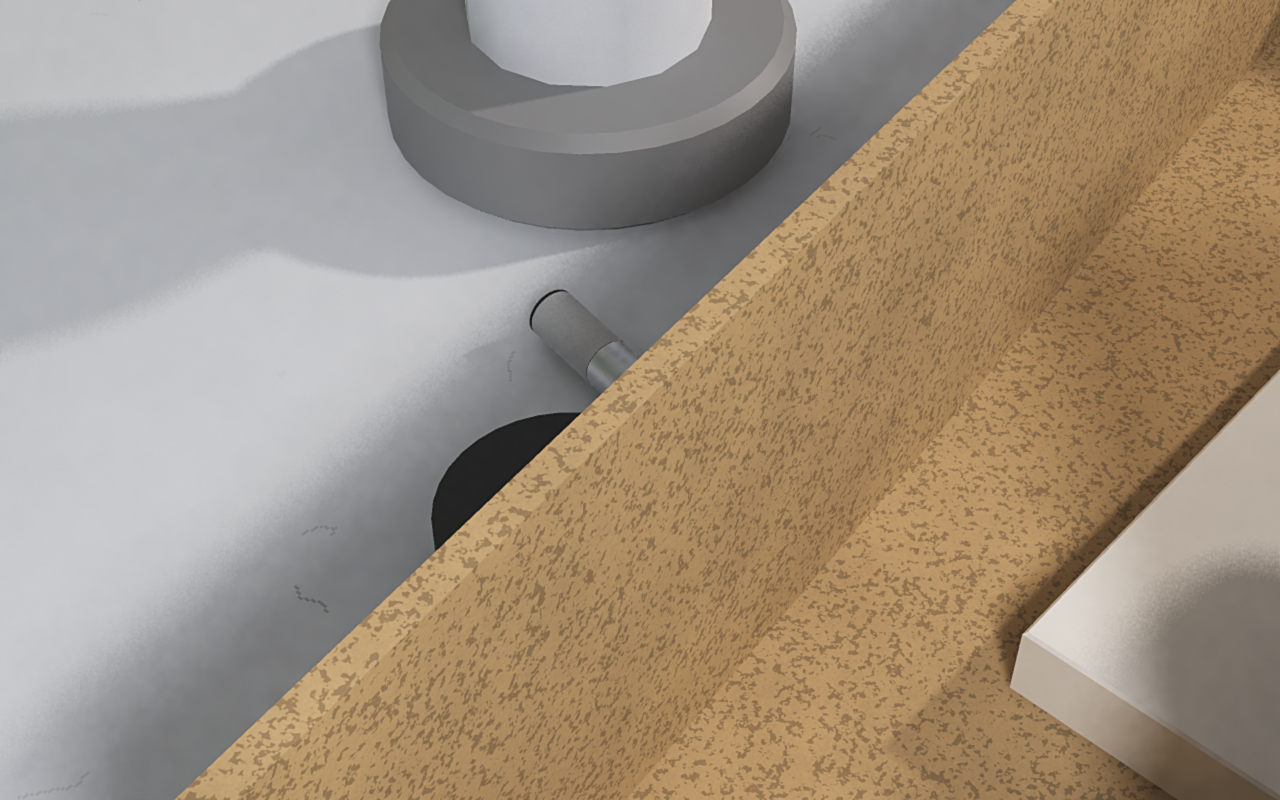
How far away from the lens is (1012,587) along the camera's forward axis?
441 millimetres

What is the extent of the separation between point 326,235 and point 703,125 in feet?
0.37

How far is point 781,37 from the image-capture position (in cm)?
54.7

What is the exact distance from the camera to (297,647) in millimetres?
432

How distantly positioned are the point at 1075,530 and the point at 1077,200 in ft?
0.31

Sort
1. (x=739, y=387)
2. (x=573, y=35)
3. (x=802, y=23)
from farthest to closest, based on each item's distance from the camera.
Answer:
(x=802, y=23)
(x=573, y=35)
(x=739, y=387)

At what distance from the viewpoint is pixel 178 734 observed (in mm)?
415

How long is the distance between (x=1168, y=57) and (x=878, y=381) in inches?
6.03

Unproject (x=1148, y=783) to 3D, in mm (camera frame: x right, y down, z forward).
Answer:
(111, 84, 402)

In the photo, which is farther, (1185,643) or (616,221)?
(616,221)

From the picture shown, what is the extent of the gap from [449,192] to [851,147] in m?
0.12

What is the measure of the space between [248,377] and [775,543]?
16.5cm

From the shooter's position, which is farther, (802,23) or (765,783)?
(802,23)

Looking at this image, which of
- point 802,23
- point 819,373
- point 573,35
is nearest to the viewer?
point 819,373

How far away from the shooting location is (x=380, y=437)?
480 mm

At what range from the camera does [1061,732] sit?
41.2 cm

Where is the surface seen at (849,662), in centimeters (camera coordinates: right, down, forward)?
(4.8, 6.0, 42.5)

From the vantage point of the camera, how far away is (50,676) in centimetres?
42.6

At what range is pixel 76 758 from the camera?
41.0 cm

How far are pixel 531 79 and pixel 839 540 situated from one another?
0.564 ft

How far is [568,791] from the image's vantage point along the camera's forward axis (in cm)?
36.9

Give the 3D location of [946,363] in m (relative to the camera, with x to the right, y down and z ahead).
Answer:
(0.076, -0.009, 0.456)
